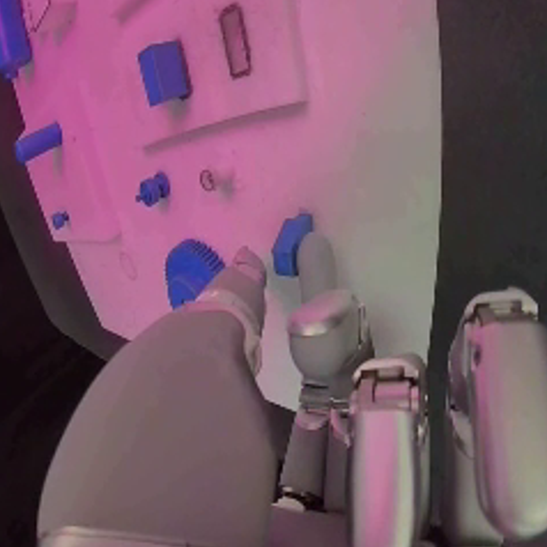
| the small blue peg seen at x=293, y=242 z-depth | 13.4 cm. |
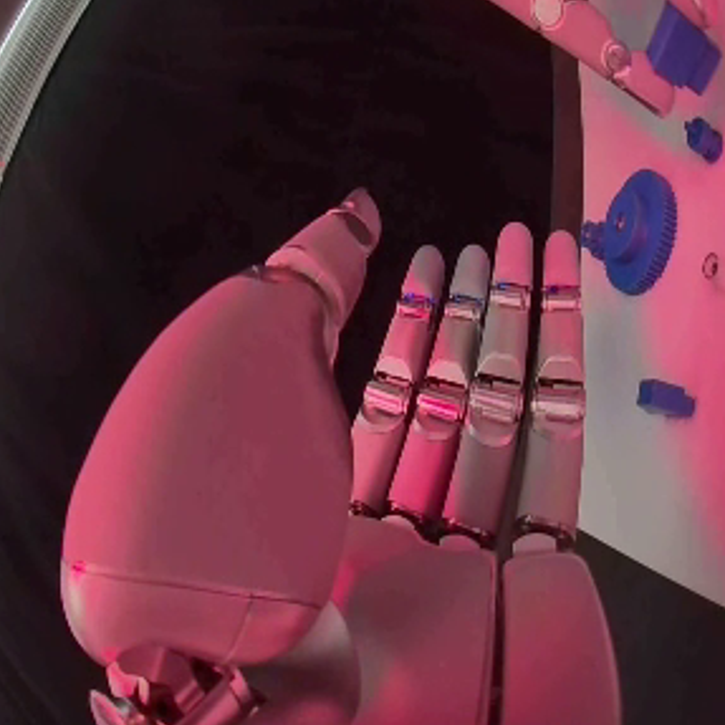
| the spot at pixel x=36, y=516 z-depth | 56.2 cm. |
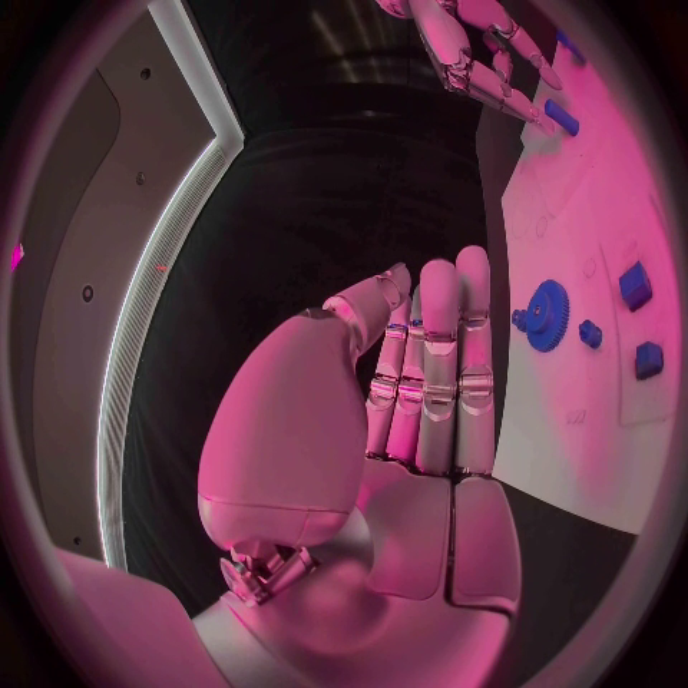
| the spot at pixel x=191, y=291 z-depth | 77.6 cm. |
